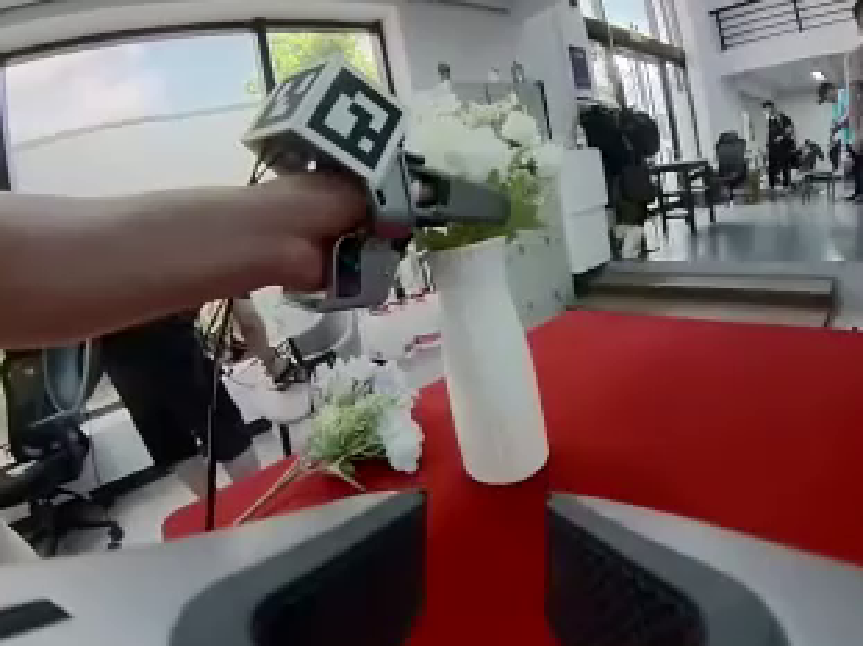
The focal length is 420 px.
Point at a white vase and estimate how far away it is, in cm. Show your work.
Location: (489, 375)
Endpoints: (444, 372), (528, 356)
Size in the image = √((528 - 444)² + (372 - 356)²) = 86 px
True size ≈ 7.9 cm
Depth = focal length × true size / size in the image = 420 × 7.9 / 86 = 38.6 cm
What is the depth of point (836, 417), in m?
0.36
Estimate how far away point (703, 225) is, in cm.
439.7
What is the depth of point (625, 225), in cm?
365.9
